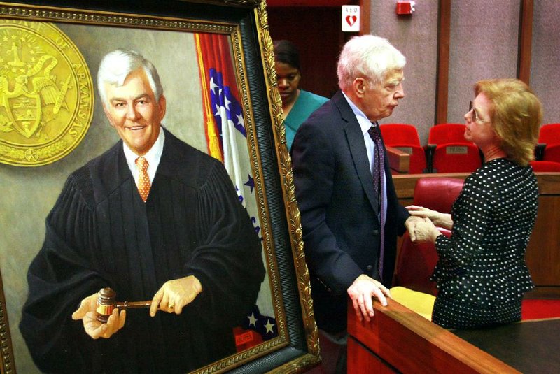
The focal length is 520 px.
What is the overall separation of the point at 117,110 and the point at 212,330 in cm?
43

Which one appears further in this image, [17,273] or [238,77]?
[238,77]

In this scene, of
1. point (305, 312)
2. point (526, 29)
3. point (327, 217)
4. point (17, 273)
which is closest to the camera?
point (17, 273)

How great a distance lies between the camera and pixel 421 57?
6.18 metres

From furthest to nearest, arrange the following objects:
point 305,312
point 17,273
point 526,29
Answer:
1. point 526,29
2. point 305,312
3. point 17,273

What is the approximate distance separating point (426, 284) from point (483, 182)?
73 centimetres

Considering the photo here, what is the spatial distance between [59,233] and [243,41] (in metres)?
0.52

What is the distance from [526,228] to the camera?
1.56 metres

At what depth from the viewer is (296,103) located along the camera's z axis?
2.32m

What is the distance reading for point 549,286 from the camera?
10.5 feet

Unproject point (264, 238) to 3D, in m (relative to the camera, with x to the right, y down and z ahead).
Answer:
(-0.03, 0.11, 1.08)

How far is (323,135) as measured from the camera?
5.01 feet

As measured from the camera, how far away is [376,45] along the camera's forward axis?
1651 mm

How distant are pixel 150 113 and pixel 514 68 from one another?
642cm

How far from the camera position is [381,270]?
1.77 metres

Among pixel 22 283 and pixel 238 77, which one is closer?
pixel 22 283

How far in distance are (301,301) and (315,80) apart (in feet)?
20.0

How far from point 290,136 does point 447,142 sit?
4004mm

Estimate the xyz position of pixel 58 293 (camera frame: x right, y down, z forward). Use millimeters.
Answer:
(-335, 162, 791)

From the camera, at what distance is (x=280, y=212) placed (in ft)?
3.58

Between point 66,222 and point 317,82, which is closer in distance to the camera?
point 66,222

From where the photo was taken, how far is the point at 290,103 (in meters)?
2.34

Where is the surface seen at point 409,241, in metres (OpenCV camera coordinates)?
(0.52, 0.22, 2.10)
